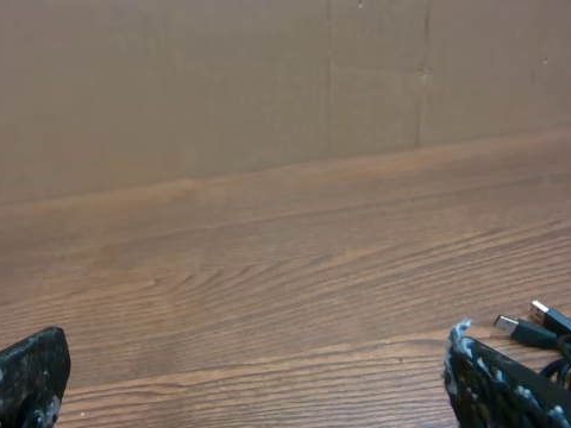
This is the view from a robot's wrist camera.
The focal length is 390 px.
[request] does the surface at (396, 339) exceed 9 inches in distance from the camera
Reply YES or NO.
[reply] YES
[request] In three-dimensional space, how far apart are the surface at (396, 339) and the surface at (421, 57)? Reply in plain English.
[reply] Straight-line distance, the surface at (396, 339) to the surface at (421, 57): 17.5 inches.
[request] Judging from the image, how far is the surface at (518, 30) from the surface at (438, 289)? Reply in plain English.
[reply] Between the surface at (518, 30) and the surface at (438, 289), the distance is 18.2 inches.
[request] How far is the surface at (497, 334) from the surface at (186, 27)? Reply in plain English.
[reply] Measured in 3D, the distance from the surface at (497, 334) to the surface at (186, 27) is 19.6 inches.
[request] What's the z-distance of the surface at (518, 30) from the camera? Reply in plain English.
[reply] Relative to the camera, the surface at (518, 30) sits at a depth of 23.1 inches.
